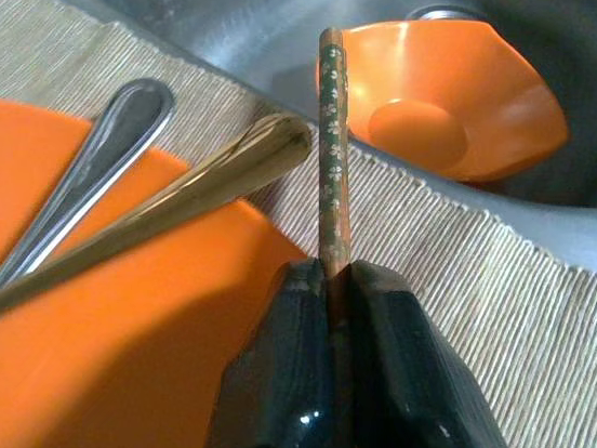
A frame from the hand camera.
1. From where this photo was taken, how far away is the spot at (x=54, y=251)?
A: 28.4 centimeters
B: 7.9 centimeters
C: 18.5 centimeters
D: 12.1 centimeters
D
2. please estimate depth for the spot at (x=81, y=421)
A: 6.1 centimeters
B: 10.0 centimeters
B
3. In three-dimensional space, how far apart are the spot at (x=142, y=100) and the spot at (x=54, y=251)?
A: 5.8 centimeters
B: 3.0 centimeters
A
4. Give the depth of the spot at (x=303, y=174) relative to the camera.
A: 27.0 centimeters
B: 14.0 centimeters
B
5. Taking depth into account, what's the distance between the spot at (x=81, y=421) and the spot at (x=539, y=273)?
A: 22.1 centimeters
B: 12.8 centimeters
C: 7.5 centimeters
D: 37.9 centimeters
B
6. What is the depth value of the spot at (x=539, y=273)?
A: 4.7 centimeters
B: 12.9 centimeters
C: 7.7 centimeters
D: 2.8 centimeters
B
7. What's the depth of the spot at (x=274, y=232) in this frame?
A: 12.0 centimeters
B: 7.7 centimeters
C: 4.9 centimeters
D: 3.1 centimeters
A
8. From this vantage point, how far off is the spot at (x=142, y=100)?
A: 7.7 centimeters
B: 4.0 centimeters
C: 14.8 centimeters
C
